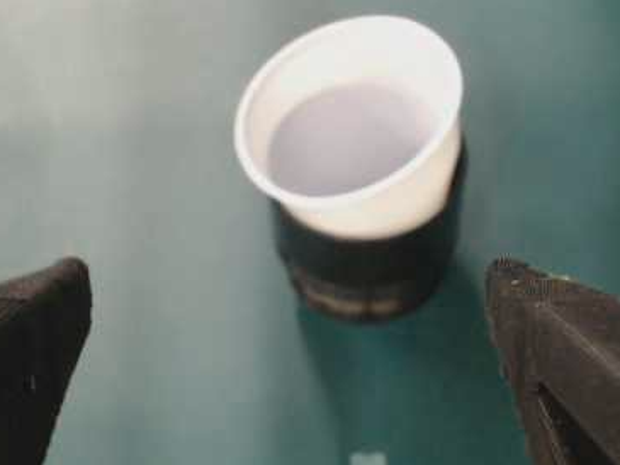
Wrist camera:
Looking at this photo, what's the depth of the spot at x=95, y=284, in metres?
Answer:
About 0.419 m from the camera.
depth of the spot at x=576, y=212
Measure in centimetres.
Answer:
The camera is 42.6 cm from the spot at x=576, y=212.
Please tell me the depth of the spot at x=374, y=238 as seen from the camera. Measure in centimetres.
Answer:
The spot at x=374, y=238 sits about 35.2 cm away.
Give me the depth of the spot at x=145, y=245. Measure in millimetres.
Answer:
The camera is 428 mm from the spot at x=145, y=245.
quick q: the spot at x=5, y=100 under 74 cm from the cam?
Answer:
yes
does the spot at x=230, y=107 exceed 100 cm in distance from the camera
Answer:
no
